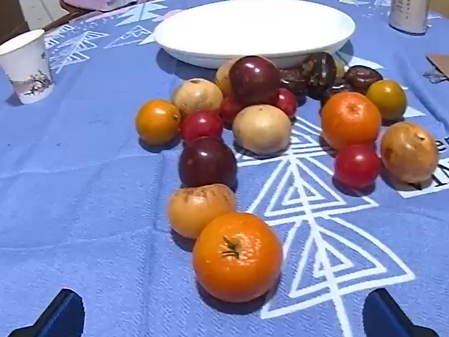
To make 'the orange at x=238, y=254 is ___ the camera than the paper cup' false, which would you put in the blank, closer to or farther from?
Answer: Farther from.
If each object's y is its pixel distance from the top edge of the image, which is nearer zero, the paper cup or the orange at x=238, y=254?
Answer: The paper cup.
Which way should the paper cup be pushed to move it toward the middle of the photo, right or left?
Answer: Right.
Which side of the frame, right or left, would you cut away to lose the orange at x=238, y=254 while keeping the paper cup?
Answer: Right.
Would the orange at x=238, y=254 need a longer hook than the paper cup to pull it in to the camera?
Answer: No.
